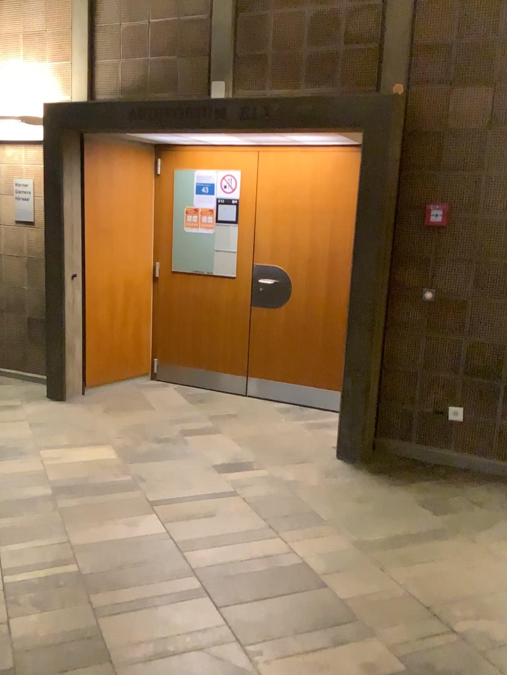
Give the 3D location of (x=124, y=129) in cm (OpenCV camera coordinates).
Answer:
(-92, -148, 479)

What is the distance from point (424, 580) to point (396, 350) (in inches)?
72.6

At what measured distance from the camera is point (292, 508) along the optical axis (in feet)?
11.7

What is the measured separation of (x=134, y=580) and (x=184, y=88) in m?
3.49

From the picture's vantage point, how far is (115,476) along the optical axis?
3825mm

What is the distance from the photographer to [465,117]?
4042mm

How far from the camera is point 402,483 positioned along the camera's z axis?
4.00 metres

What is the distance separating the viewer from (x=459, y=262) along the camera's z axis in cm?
419

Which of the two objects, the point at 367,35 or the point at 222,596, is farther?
the point at 367,35

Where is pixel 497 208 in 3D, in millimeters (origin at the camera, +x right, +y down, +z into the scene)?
(1467, -776, 4045)

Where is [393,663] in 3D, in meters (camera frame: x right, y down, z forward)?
(0.49, 1.14, 2.33)

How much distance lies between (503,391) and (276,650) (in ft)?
8.13

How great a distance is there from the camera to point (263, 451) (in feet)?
14.5

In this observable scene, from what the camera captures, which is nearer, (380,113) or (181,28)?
(380,113)

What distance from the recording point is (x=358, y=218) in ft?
13.5

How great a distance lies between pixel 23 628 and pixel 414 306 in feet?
9.80

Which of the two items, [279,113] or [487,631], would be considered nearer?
[487,631]

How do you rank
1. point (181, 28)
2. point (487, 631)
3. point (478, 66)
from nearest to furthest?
point (487, 631), point (478, 66), point (181, 28)

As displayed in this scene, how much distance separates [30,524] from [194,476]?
104 cm

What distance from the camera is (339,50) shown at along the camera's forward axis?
4315 mm

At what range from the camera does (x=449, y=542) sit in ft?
10.6

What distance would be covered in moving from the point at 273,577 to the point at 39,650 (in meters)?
0.99

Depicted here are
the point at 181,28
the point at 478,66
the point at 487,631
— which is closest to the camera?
the point at 487,631
